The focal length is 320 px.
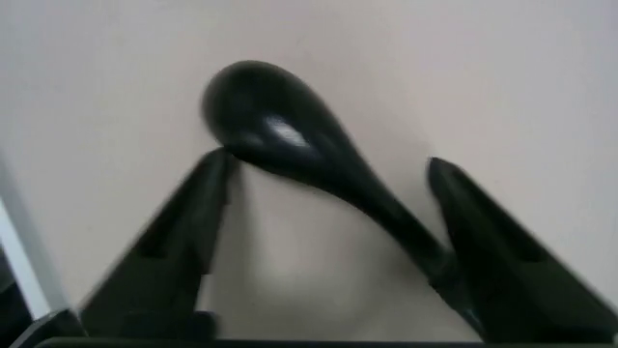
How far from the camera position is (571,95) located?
15.1 centimetres

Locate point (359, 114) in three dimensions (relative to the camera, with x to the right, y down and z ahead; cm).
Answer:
(2.3, -2.6, 13.5)

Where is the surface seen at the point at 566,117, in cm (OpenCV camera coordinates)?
(12.5, -2.7, 14.9)

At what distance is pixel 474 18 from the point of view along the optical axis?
0.153m

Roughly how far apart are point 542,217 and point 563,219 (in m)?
0.011

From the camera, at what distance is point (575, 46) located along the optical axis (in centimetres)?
15.7

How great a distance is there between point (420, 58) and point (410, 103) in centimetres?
2.4

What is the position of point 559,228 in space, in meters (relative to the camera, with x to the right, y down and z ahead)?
(0.113, 0.024, 0.139)

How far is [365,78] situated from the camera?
0.138 m

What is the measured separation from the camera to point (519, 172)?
0.141m

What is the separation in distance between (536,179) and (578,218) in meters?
0.026

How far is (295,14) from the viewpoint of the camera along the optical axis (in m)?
0.138

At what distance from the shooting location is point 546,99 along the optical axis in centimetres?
14.9

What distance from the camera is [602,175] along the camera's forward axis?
146 mm

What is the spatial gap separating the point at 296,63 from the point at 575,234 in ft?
0.480

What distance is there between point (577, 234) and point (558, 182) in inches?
0.96

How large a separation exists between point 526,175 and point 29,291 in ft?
1.514

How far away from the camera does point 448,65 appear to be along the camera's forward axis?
14.5cm
